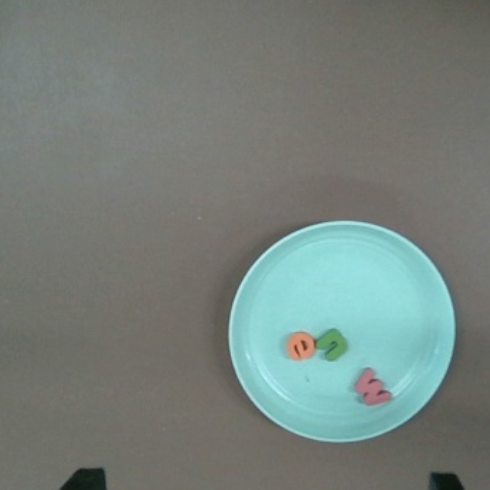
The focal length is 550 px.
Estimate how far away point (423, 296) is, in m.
0.492
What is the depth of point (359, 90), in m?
0.475
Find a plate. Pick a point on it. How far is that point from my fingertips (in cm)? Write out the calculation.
Where the fingertips would meet: pixel (272, 484), depth ≈ 16.4 cm
Plate: pixel (353, 278), depth ≈ 49.2 cm
Ahead = object depth - fingertip depth = 49.2 - 16.4 = 32.8 cm
Right of the fingertips ≈ 5.1 cm
Down from the fingertips ≈ -6.5 cm
Distance = √(ahead² + right² + down²) = √(32.8² + 5.1² + (-6.5)²) = 33.8 cm
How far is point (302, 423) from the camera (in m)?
0.501
